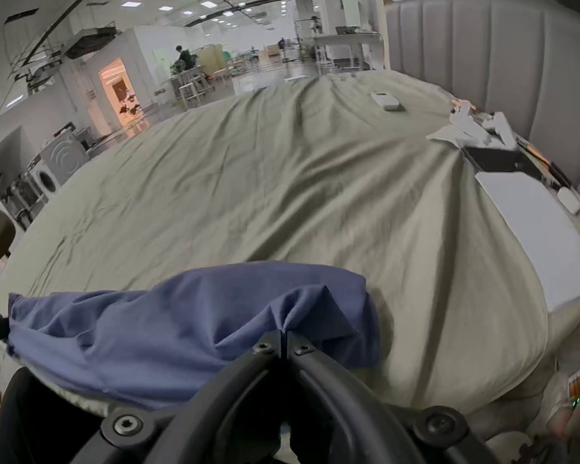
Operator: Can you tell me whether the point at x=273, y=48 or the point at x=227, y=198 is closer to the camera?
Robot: The point at x=227, y=198
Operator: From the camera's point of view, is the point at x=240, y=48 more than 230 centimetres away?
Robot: Yes
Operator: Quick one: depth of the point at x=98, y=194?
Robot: 47.3 centimetres
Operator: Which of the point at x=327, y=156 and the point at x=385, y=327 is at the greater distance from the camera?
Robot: The point at x=327, y=156
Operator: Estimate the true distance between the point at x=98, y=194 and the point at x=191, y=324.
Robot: 59.7 centimetres
